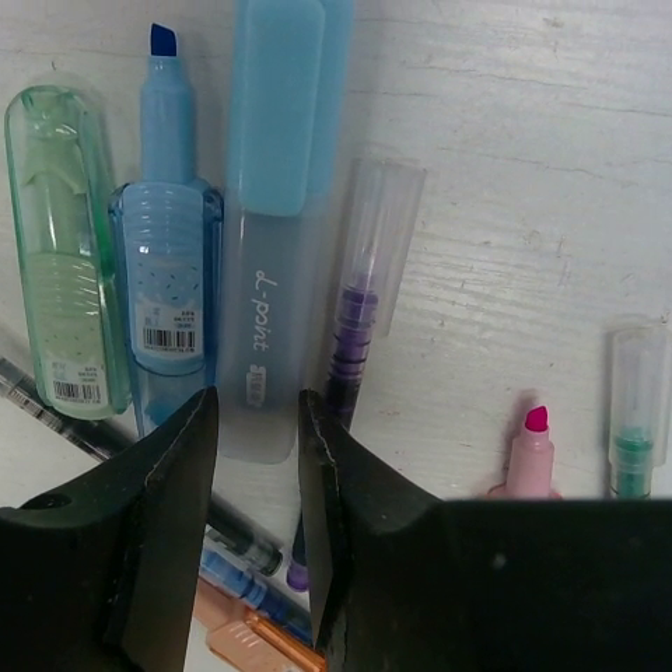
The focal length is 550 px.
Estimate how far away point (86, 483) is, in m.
0.084
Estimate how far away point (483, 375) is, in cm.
15.0
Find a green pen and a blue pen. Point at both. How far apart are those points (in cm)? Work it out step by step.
Green pen: at (641, 349), depth ≈ 13.8 cm
Blue pen: at (165, 216), depth ≈ 12.4 cm
Gap across the image ≈ 12.2 cm
Depth gap = 13.8 − 12.4 = 1.4 cm
Total distance = √(gap across the image² + depth gap²) = √(12.2² + 1.4²) = 12.3 cm
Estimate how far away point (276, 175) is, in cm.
11.5
